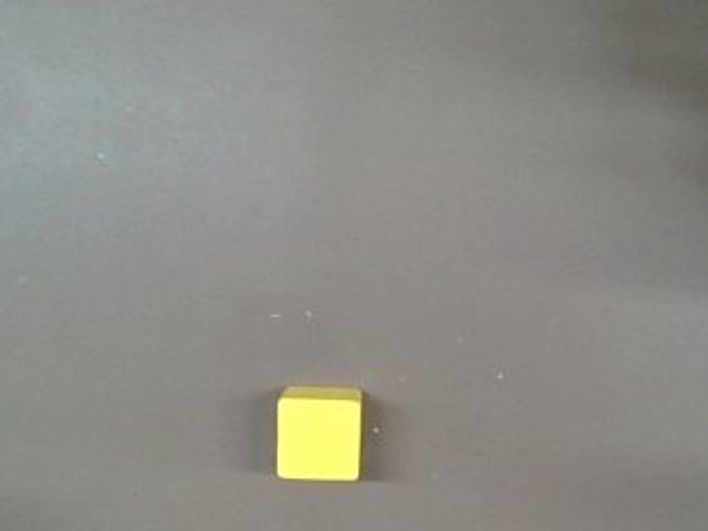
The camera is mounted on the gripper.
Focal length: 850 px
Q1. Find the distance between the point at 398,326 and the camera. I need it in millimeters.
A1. 550 millimeters

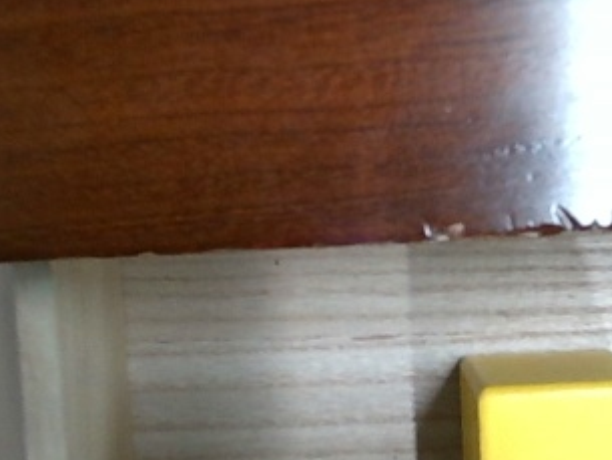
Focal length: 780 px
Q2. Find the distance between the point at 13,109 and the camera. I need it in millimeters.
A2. 161 millimeters

